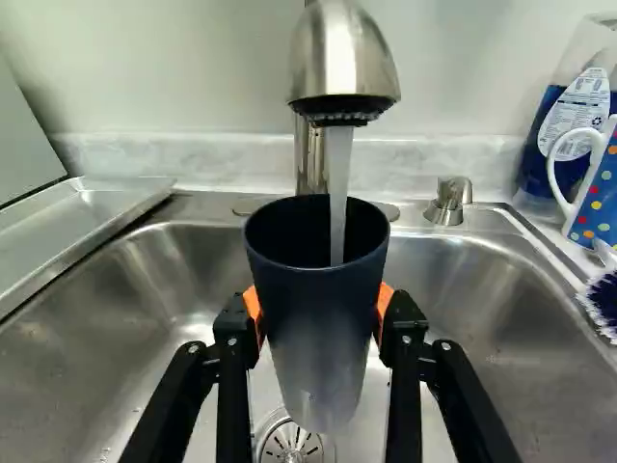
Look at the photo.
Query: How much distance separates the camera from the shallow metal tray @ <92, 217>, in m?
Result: I'd estimate 0.355 m.
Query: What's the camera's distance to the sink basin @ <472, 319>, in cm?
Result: It's about 32.5 cm away.
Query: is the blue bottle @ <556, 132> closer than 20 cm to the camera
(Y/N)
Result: N
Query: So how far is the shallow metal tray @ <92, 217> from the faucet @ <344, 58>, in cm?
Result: Straight line: 45.1 cm.
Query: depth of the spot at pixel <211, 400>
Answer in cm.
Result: 34.0 cm from the camera.
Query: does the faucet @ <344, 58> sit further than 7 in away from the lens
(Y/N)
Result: N
